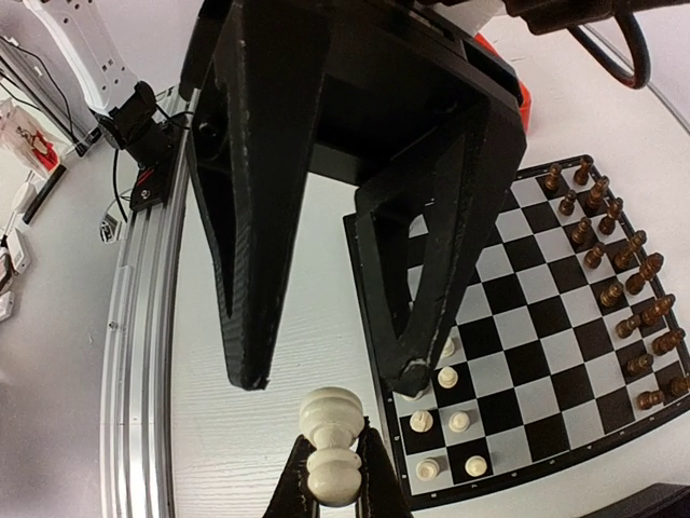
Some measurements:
Does the gap between the lens and point (37, 203) exceed 60 inches? -> No
What is the Euclidean distance between point (454, 130) and point (308, 189) (inches)? Leave out the unit. -> 13.5
How far into the scene is point (308, 189), counting from the camera (inches)? Leave out the unit. -> 16.9
is point (127, 271) more distant from the lens than point (454, 130) -> Yes
